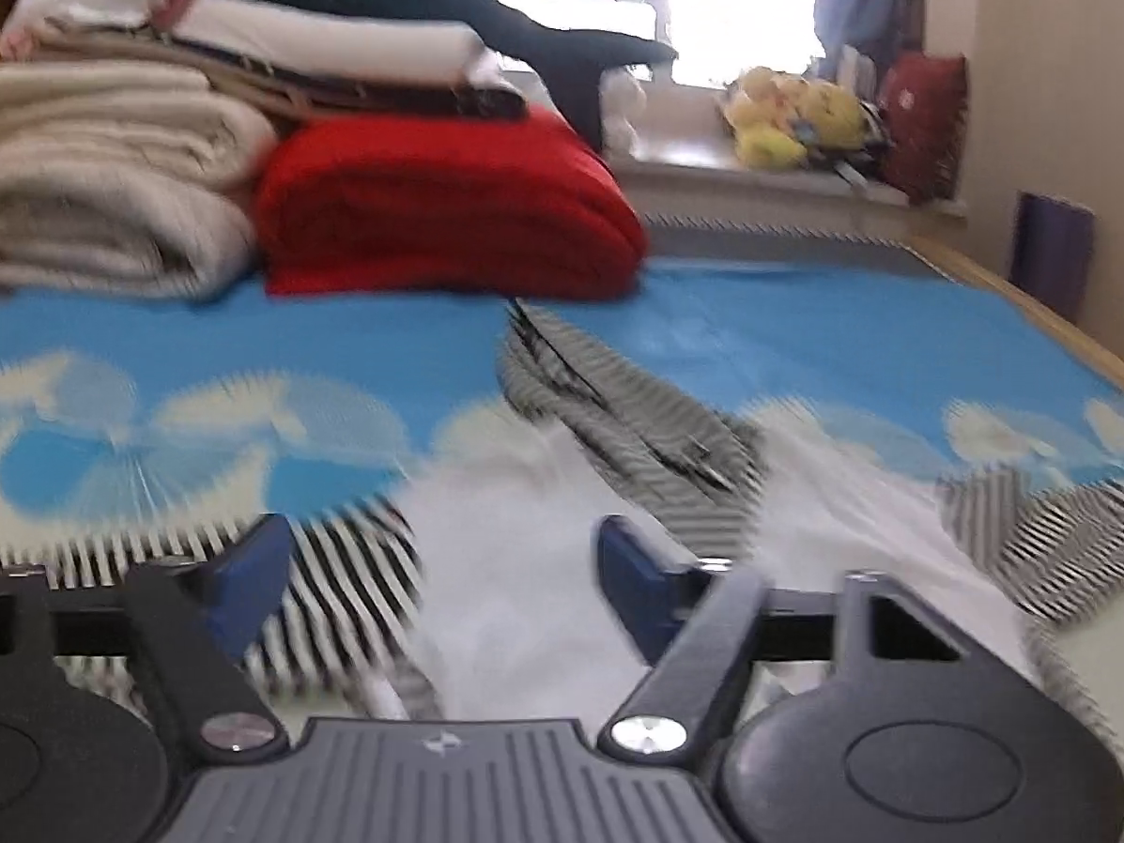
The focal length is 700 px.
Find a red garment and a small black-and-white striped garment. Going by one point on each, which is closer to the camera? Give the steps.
Red garment: pixel (362, 203), depth: about 93.7 cm
Small black-and-white striped garment: pixel (675, 457), depth: about 61.0 cm
Depths: 61.0 < 93.7
Answer: small black-and-white striped garment
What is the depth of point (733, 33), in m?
2.00
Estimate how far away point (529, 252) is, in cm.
98.2
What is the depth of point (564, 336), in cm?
79.3
